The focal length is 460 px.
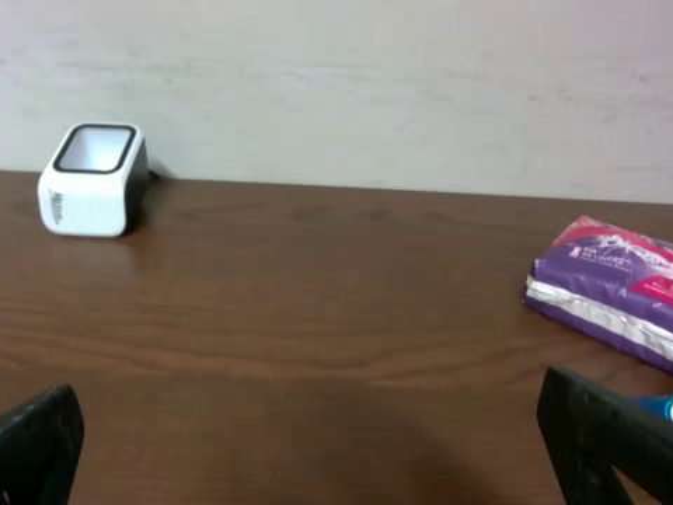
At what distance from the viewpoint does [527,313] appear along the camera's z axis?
41.5cm

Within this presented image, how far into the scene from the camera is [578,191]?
629 millimetres

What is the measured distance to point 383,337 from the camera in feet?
1.21

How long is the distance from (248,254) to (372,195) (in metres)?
0.22

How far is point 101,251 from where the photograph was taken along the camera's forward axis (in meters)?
0.43

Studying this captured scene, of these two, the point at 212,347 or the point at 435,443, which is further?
the point at 212,347

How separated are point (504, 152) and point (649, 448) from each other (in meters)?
0.57

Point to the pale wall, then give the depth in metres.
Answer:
(417, 70), 0.530 metres

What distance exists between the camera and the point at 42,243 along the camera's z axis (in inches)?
17.17

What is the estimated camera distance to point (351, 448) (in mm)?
278

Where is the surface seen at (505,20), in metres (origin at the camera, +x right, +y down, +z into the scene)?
(0.183, -0.253, 0.507)

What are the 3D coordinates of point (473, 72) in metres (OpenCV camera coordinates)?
(0.156, -0.207, 0.535)

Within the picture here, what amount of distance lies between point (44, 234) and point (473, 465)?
0.45 meters

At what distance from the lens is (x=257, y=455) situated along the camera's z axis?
26.6cm

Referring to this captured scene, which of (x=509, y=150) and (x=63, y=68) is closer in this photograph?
(x=63, y=68)

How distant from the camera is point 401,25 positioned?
0.50 metres

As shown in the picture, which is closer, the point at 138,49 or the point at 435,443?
the point at 435,443

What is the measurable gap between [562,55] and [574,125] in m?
0.09
